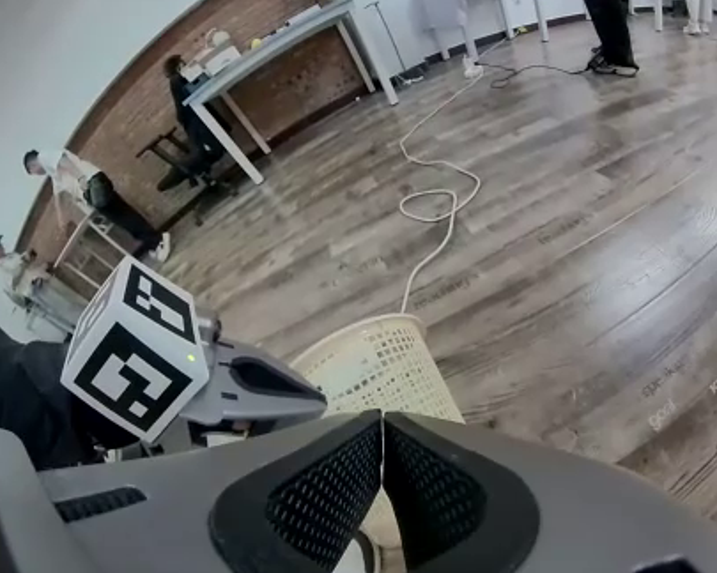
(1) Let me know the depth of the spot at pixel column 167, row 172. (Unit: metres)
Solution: approx. 2.2 metres
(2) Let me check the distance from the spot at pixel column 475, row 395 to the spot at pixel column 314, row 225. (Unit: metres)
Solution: approx. 0.9 metres
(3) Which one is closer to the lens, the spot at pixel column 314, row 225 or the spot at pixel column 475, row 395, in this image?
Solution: the spot at pixel column 475, row 395
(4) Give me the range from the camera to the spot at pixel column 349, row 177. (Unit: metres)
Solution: approx. 1.2 metres
